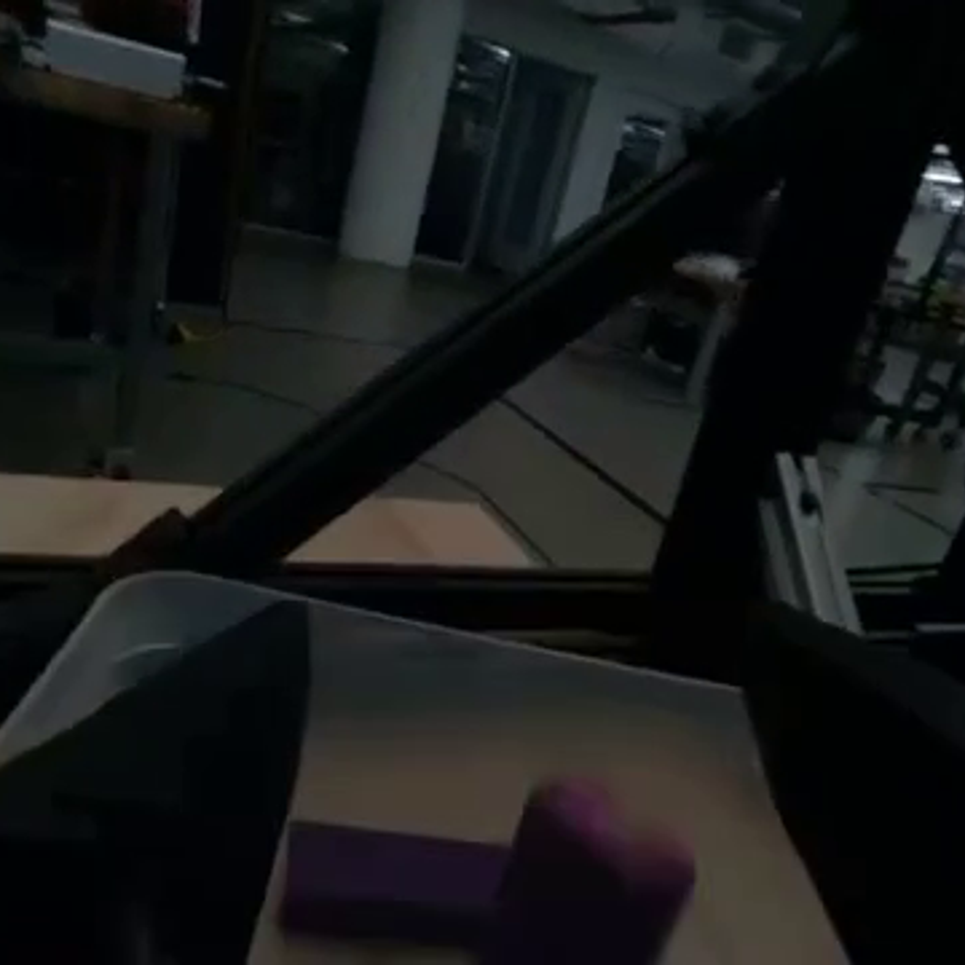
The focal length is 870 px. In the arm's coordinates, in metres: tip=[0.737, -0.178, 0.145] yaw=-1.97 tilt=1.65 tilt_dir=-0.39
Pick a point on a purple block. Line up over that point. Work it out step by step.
Purple block: at (387, 885)
Where the gripper would land: below the picture
Error right in the picture ≈ -0.004 m
Error up in the picture ≈ 0.063 m
Picture right, in the arm's axes = (cos(yaw), sin(yaw)) = (cos(-1.97), sin(-1.97)) = (-0.389, -0.921)
Picture up, in the arm's axes = (-sin(yaw), cos(yaw)) = (0.921, -0.389)
Move = error right · picture right + error up · picture up = -0.004 · (-0.389, -0.921) + 0.063 · (0.921, -0.389) = (0.060, -0.021) m
Goal = tip + move = (0.737, -0.178) + (0.060, -0.021) = (0.797, -0.199) m
Distance to move = √(0.060² + (-0.021)²) = 0.064 m
Already lined up (within 0.02 m)? 0.064 ≥ 0.02, so no
